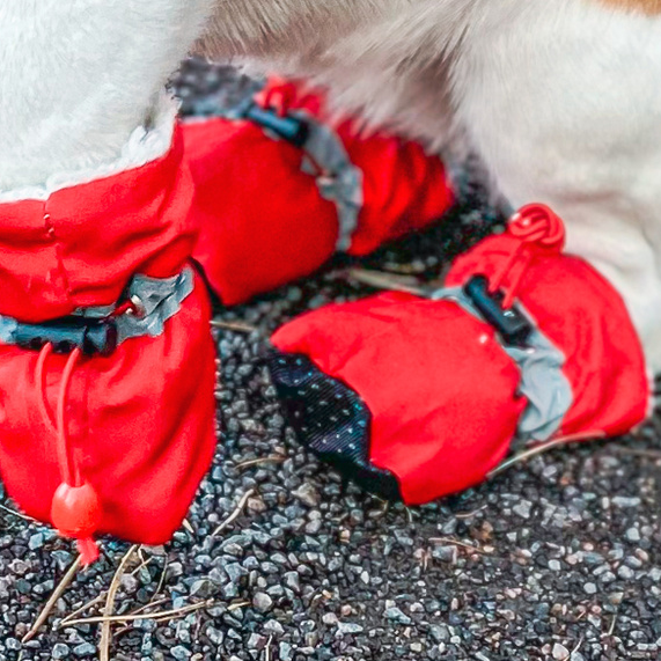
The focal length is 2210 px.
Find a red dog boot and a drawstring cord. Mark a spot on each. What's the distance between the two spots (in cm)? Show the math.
Red dog boot: pixel (93, 338), depth ≈ 59.4 cm
Drawstring cord: pixel (71, 489), depth ≈ 59.0 cm
Difference across the image ≈ 4.0 cm
Depth difference = 59.4 - 59.0 = 0.4 cm
Straight-line distance = √(difference across the image² + depth difference²) = √(4.0² + 0.4²) = 4.0 cm
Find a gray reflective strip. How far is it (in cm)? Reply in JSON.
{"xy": [126, 325], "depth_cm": 59.9}
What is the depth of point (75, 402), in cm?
59.3
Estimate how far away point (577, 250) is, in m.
0.74
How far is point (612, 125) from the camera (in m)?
0.69
